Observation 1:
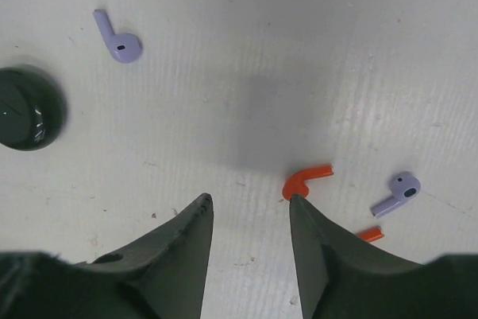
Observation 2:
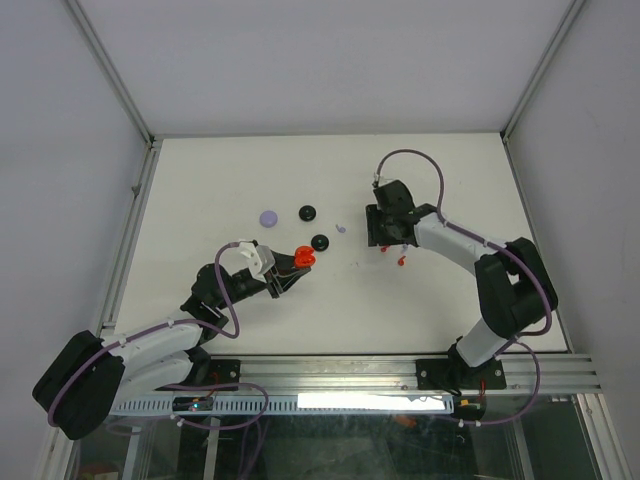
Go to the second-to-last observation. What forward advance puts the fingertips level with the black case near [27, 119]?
~4.9 cm
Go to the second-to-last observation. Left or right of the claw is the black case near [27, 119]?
left
